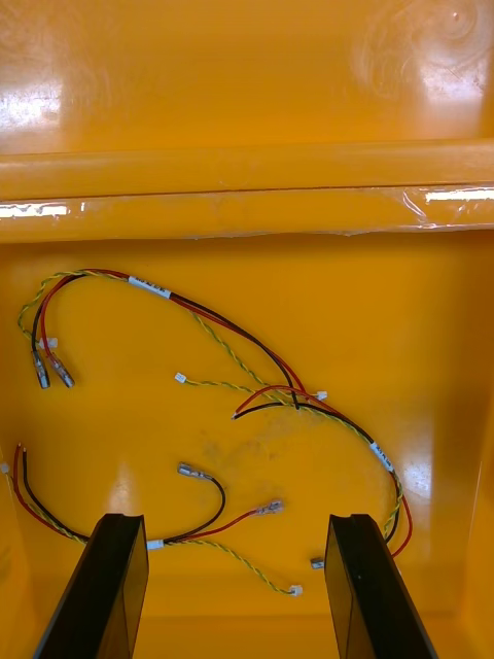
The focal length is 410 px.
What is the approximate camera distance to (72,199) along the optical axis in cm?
14.8

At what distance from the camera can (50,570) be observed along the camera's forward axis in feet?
0.91

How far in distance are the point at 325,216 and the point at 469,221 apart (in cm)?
5.4

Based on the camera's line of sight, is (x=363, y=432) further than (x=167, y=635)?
No

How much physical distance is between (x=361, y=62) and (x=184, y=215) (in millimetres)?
123

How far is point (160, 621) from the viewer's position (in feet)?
0.94

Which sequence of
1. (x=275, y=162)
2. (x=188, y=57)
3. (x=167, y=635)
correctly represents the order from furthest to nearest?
1. (x=167, y=635)
2. (x=188, y=57)
3. (x=275, y=162)

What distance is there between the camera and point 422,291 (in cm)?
22.2

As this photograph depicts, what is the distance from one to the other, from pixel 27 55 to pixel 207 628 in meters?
0.36

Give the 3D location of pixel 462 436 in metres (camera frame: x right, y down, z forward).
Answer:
(0.138, 0.066, 0.247)

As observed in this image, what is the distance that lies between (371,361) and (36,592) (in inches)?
10.95

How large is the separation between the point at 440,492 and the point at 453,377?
8.0cm

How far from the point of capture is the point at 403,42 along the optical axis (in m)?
0.19

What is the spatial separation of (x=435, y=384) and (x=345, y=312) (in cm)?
7.2

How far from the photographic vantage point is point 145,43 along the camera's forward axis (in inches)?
7.42

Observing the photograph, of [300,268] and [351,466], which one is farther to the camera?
[351,466]

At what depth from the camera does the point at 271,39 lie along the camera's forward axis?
188 mm

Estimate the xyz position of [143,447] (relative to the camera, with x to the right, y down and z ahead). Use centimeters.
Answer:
(-5.8, 7.2, 24.8)

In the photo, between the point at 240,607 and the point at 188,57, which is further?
the point at 240,607

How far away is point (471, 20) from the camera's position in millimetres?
187

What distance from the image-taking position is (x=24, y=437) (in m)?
0.25

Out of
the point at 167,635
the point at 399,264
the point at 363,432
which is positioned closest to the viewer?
the point at 399,264

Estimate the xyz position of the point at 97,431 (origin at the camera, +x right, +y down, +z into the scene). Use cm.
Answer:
(-8.5, 6.2, 24.6)
